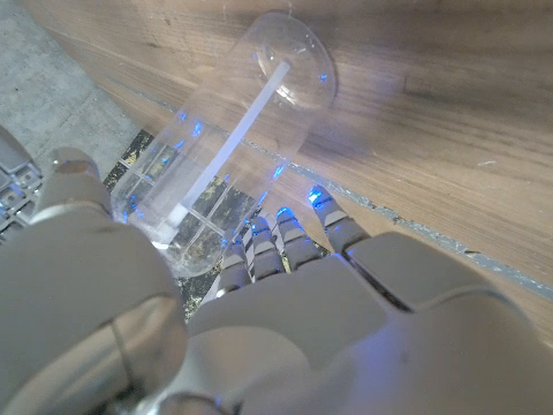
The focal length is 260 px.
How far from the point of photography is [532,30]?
9.4 centimetres

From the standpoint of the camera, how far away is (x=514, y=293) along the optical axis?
0.22 metres

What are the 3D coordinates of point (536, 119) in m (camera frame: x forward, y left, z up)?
(0.114, -0.106, 0.033)

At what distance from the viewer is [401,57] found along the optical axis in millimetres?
127

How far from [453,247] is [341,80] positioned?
163 mm

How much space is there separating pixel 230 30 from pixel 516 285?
0.28 m

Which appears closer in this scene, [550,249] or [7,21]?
[550,249]

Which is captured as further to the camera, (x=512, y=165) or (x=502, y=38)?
(x=512, y=165)

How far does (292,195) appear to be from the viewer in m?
0.39

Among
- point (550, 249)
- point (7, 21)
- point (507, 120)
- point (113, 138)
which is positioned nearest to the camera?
point (507, 120)

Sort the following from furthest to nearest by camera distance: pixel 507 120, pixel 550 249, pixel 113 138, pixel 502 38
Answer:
pixel 113 138 → pixel 550 249 → pixel 507 120 → pixel 502 38

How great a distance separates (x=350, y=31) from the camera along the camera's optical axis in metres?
0.13

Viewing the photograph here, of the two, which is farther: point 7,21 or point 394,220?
point 7,21

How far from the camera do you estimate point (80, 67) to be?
0.71 m

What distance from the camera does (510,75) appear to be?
0.11m

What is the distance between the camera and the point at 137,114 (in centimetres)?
68.7

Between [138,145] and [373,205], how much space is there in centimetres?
85.3

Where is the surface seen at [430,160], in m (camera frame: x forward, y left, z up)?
(0.167, -0.094, 0.026)

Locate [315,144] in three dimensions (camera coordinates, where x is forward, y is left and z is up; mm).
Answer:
(237, -34, 52)

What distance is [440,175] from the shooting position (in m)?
0.17

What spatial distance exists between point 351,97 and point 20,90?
0.90 metres

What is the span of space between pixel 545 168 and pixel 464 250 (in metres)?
0.11

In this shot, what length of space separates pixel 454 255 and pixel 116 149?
97.8cm
